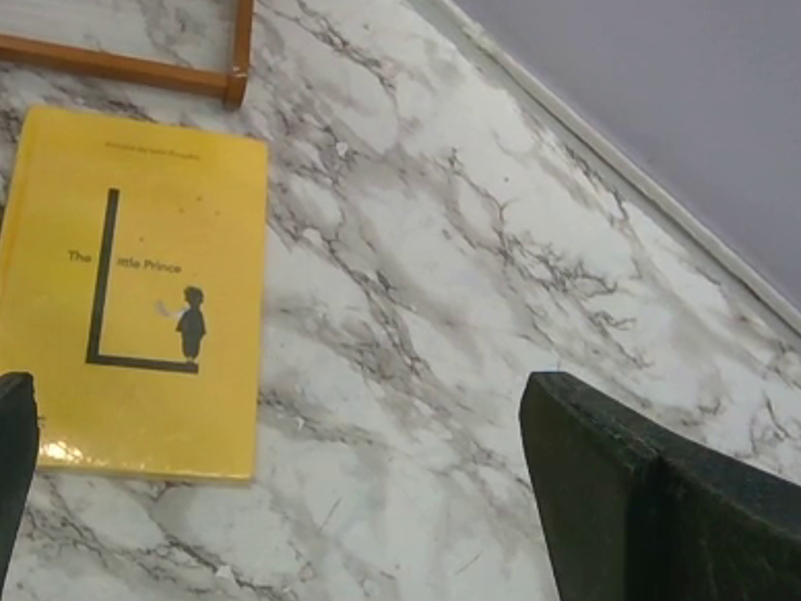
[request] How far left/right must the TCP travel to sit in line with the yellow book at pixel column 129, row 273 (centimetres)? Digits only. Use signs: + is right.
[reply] -9.6
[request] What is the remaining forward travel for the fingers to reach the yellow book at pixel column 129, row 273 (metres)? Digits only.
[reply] 0.217
